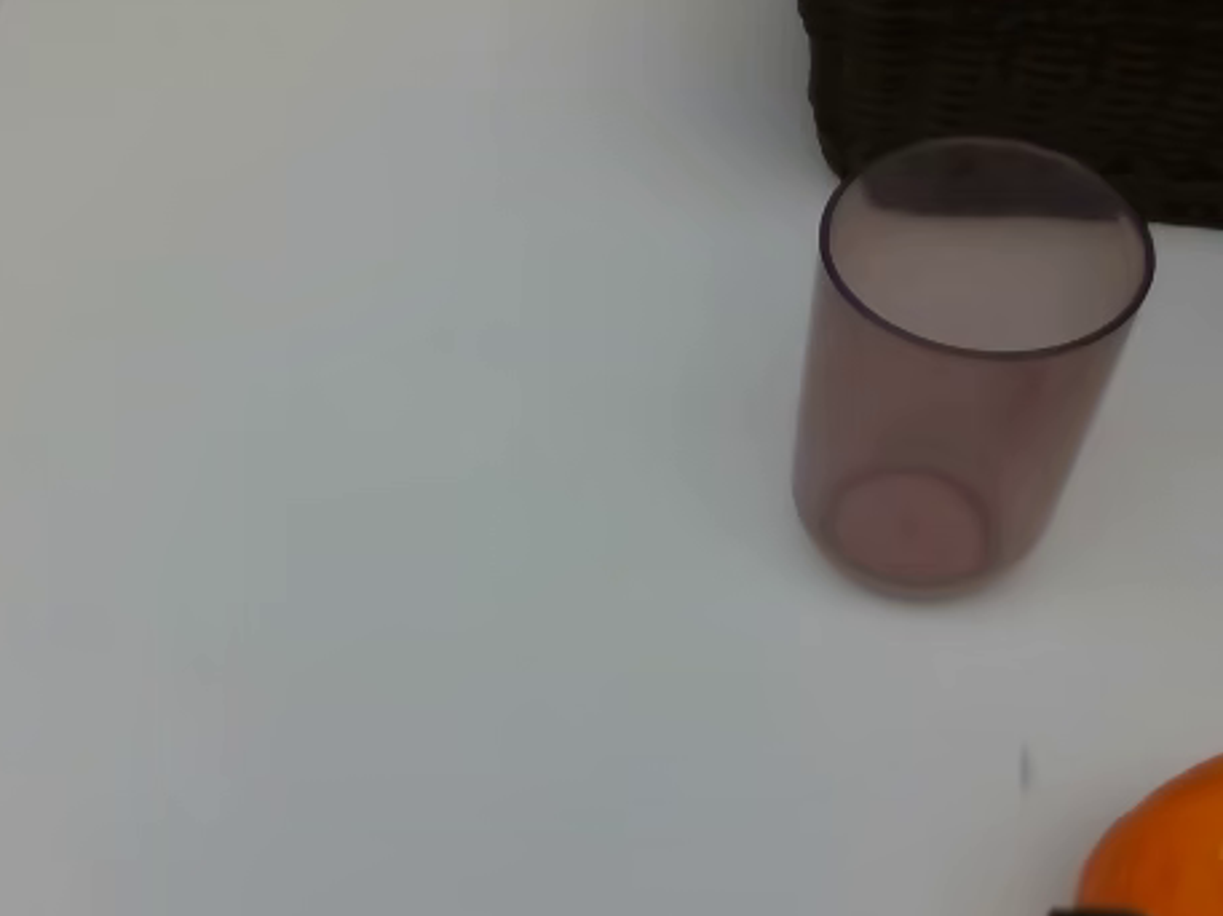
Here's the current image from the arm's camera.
<question>Figure out the length of the cup.</question>
<answer>around 10.3 cm</answer>
<question>distance camera the cup</question>
<answer>around 36.6 cm</answer>
<question>Does the cup fit in 3 cm of space side to side?</question>
<answer>no</answer>
